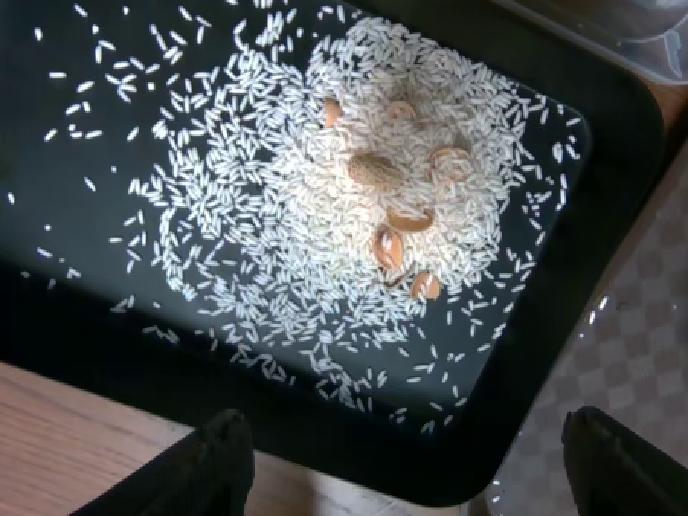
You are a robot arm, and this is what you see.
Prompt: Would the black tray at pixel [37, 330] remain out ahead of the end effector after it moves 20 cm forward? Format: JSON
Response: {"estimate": false}

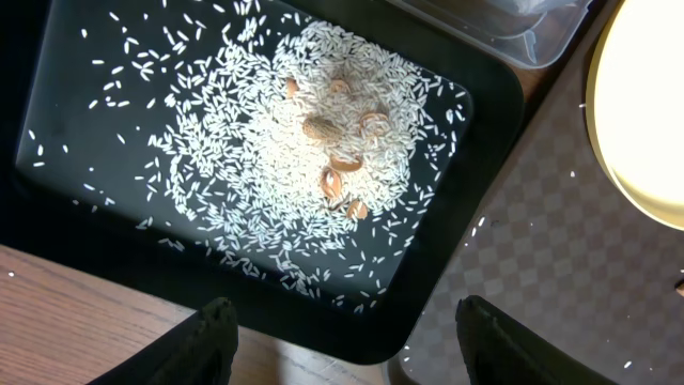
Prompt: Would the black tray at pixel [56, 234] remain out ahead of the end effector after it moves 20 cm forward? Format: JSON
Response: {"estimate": false}

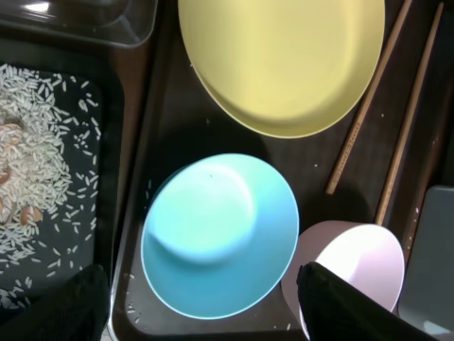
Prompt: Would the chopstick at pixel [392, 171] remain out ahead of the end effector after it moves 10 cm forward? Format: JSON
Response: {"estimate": true}

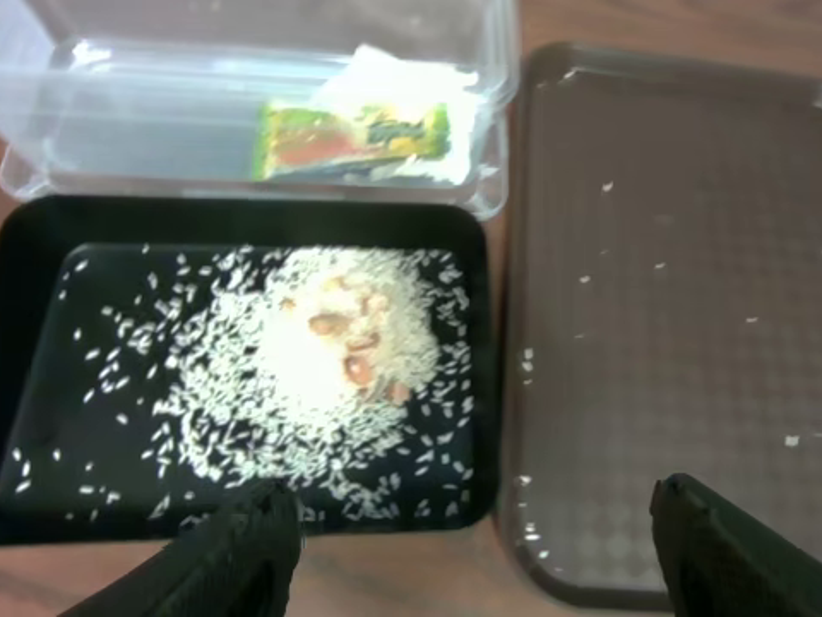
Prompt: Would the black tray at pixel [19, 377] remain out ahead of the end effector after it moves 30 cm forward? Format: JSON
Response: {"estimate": false}

